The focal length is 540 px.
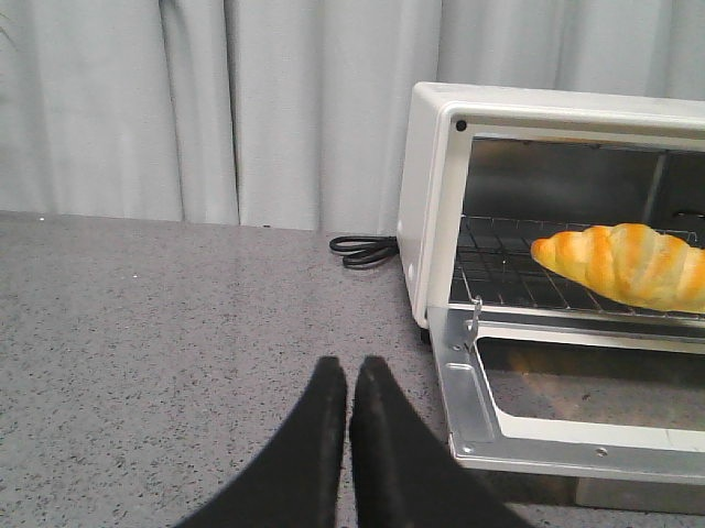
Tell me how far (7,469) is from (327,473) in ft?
1.067

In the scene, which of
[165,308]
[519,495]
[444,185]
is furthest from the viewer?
[165,308]

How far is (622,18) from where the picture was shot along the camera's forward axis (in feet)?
2.063

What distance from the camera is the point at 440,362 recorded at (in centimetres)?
37.2

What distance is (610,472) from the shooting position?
0.291 metres

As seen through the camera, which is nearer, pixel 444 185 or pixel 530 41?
pixel 444 185

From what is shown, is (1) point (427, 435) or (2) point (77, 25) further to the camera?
(2) point (77, 25)

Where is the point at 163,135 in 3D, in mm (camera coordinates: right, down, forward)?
(-234, -131, 673)

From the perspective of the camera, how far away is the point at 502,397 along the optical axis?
40.2cm

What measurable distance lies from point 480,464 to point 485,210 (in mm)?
307

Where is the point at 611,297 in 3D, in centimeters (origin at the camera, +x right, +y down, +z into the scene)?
(18.5, 4.0, 39.2)

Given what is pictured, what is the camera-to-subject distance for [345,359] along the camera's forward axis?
17.20 inches

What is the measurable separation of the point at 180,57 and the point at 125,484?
0.496m

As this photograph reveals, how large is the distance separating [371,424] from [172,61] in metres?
0.651

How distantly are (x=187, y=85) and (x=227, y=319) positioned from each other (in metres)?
0.323

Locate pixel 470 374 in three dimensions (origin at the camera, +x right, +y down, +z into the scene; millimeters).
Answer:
(78, 89, 363)

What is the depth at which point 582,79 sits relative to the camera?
0.666m

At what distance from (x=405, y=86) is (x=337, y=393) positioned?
59.9 cm

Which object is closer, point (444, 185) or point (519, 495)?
point (519, 495)

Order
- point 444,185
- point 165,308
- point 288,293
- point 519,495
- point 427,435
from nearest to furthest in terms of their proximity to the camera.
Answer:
point 427,435
point 519,495
point 444,185
point 165,308
point 288,293

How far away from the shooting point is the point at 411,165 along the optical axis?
1.725 ft

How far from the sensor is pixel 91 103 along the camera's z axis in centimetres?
66.1

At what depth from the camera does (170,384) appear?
395 millimetres
